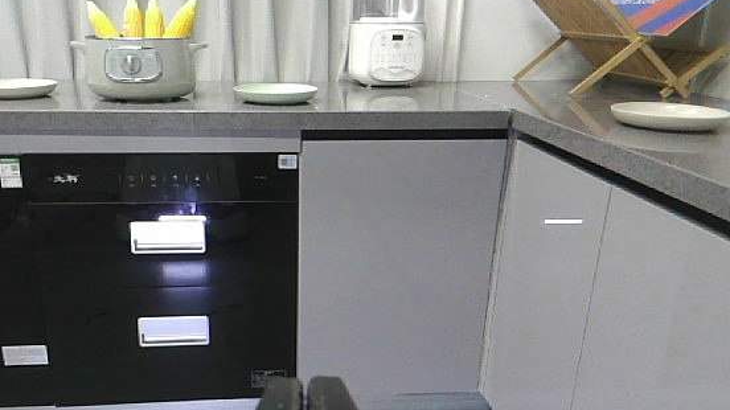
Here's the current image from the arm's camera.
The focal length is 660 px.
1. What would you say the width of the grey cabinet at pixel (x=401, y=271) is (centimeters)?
45.9cm
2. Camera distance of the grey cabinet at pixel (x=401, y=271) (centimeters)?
156.8cm
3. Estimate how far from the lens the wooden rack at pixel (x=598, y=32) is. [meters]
1.693m
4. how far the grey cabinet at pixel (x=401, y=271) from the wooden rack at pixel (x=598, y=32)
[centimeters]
80.8cm
